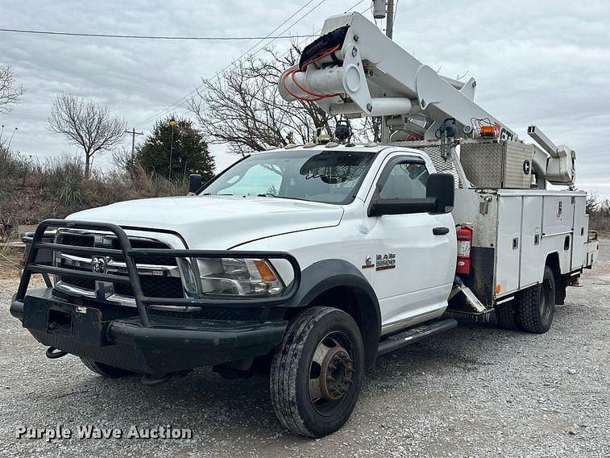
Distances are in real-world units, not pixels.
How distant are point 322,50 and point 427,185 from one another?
1.89 m

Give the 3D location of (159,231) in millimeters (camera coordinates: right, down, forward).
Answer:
(-852, 16, 3378)

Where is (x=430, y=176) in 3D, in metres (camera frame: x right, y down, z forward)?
(0.98, -0.41, 4.50)

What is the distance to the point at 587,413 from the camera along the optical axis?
4.29 metres

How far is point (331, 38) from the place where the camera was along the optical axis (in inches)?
216

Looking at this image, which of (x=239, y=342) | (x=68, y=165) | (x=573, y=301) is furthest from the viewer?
(x=68, y=165)

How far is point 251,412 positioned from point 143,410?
79 cm

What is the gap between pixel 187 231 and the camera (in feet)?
11.0

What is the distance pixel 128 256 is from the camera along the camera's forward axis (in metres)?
3.21

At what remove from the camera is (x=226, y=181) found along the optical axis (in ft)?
17.3

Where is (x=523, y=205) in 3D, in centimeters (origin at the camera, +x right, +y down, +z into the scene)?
(232, -25, 612)

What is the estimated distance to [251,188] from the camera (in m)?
4.87

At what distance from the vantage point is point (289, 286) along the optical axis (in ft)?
11.2

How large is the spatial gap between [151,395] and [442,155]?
3.62 meters

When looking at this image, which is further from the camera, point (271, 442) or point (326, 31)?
point (326, 31)

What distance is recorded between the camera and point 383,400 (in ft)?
14.7

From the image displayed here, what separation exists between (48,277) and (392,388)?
282cm

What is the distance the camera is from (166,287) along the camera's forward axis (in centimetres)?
341

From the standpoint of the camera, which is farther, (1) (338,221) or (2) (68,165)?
(2) (68,165)

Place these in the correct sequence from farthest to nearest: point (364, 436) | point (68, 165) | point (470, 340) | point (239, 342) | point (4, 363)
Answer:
point (68, 165) → point (470, 340) → point (4, 363) → point (364, 436) → point (239, 342)

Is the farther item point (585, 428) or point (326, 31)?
point (326, 31)

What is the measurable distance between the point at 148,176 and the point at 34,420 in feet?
64.7

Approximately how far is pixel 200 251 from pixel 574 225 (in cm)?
615
